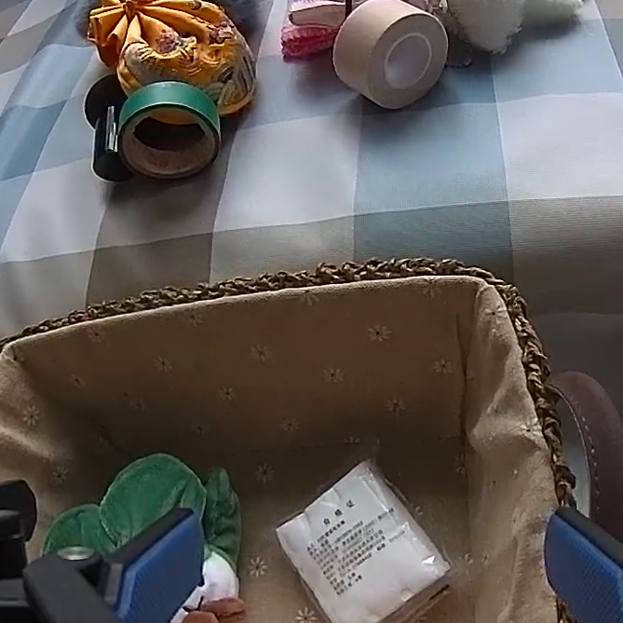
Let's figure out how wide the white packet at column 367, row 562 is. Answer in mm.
It's about 52 mm across.
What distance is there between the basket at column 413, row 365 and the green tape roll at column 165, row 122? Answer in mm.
About 162 mm.
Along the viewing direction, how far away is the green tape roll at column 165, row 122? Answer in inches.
It's about 12.0 in away.
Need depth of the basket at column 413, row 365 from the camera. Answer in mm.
Roughly 283 mm from the viewpoint.
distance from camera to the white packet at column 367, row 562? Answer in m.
0.265 m from the camera.
